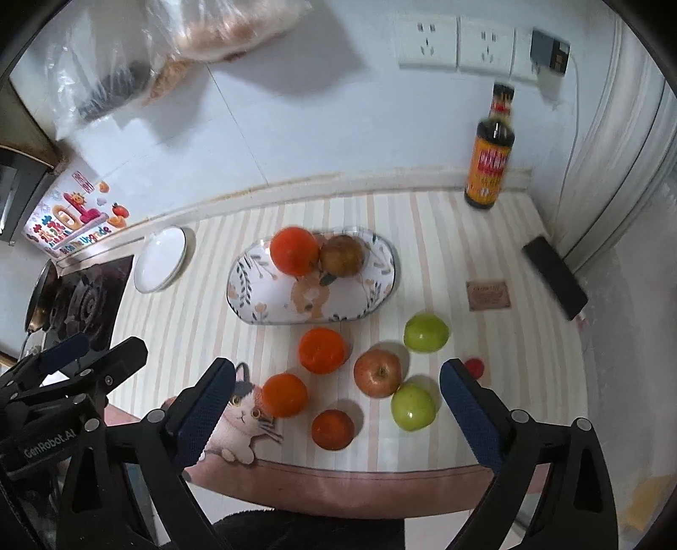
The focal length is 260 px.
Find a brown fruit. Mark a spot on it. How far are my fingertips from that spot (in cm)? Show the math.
Where the fingertips would meet: at (339, 360), depth ~ 12.9 cm
Brown fruit: at (342, 256), depth ~ 36.7 cm
Ahead = object depth - fingertip depth = 36.7 - 12.9 = 23.8 cm
Right of the fingertips ~ 0.5 cm
Down from the fingertips ~ -8.0 cm
Distance = sqrt(ahead**2 + right**2 + down**2) = sqrt(23.8**2 + 0.5**2 + (-8.0)**2) = 25.1 cm
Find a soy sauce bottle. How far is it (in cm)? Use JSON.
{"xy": [489, 157], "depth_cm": 32.0}
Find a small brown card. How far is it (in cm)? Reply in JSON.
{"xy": [489, 295], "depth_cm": 36.0}
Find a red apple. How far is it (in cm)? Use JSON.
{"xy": [378, 372], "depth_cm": 29.1}
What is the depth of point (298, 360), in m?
0.34
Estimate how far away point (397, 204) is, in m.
0.47
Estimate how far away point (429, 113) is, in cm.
32.9
